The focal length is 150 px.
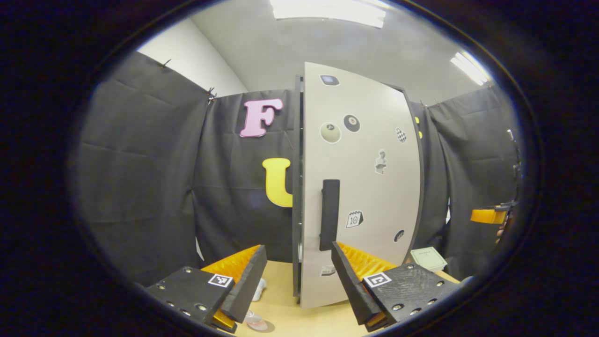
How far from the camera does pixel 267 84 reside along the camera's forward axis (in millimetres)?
2258

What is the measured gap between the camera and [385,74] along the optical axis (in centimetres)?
149.8

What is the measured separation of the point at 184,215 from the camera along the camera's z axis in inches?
27.36

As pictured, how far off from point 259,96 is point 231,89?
4.726 ft

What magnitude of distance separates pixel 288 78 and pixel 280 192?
2298 millimetres

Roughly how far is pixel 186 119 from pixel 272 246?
3.708 ft

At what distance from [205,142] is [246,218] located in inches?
25.94

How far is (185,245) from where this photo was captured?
623 millimetres

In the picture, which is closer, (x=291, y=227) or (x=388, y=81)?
(x=291, y=227)

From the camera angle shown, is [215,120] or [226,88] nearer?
[215,120]

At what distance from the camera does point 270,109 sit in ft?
2.998

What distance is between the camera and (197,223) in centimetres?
79.0

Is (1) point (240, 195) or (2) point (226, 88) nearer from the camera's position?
(1) point (240, 195)

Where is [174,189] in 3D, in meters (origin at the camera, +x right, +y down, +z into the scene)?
(-0.752, 0.117, 0.662)

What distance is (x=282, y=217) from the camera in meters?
0.827

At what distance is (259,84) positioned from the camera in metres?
2.241

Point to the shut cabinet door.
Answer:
(360, 187)

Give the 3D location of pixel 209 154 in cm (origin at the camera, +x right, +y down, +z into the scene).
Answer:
(-61.2, -13.8, 87.5)
